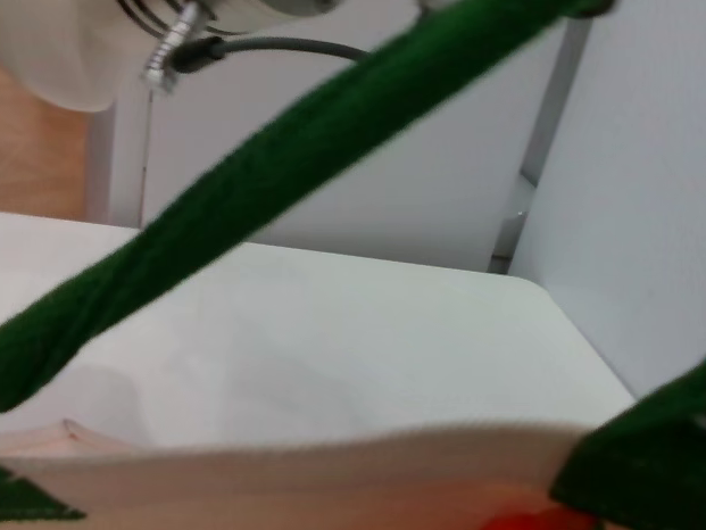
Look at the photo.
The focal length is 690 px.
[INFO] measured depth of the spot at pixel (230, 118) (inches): 25.5
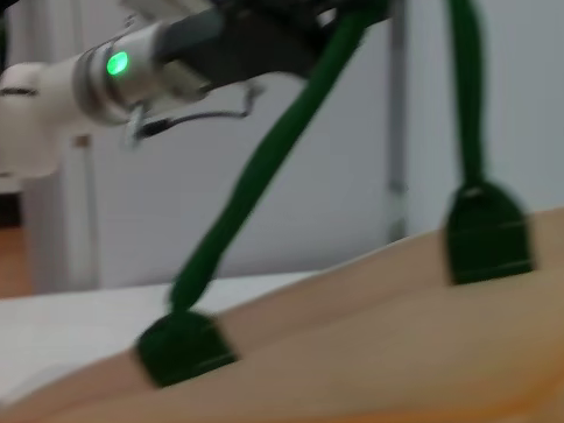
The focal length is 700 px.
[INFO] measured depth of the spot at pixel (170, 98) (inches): 18.9
